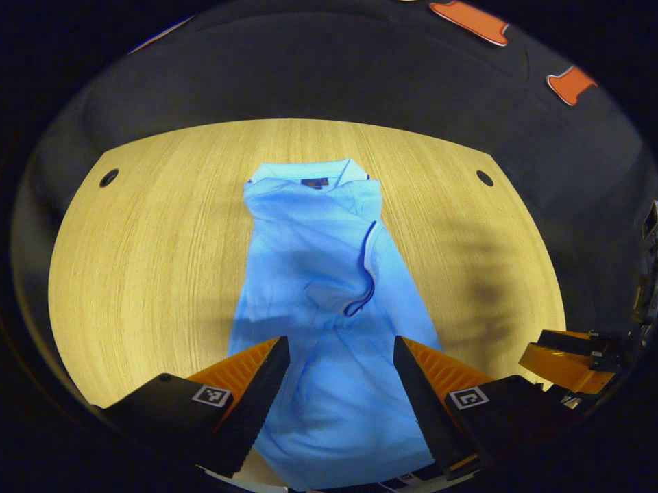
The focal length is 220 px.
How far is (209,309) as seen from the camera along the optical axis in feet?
0.712

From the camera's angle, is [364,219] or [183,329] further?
[364,219]

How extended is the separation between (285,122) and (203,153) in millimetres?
183

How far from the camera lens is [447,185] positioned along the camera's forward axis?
358mm

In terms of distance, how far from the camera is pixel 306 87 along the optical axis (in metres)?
0.315

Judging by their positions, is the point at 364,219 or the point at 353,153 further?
the point at 353,153

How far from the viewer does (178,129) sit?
0.348m

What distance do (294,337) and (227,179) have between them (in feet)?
0.896

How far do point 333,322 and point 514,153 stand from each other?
0.694m

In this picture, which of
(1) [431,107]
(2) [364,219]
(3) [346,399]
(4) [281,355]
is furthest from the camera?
(1) [431,107]

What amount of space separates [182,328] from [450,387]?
0.266m

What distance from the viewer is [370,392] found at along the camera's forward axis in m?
0.184

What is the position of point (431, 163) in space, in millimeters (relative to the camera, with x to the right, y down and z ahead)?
(206, -195, 383)

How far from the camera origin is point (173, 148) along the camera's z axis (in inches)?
12.77

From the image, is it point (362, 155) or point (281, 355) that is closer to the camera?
point (281, 355)

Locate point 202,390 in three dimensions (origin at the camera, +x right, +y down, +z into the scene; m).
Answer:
(-0.057, 0.070, 0.063)

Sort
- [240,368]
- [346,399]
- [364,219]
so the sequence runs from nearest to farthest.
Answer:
[240,368], [346,399], [364,219]

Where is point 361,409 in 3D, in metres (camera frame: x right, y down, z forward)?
(0.032, 0.201, 0.174)

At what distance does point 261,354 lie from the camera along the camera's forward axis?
0.119 m

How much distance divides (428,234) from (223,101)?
483mm

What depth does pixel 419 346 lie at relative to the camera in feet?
0.405

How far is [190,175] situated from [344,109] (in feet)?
1.092

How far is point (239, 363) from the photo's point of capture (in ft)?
0.338
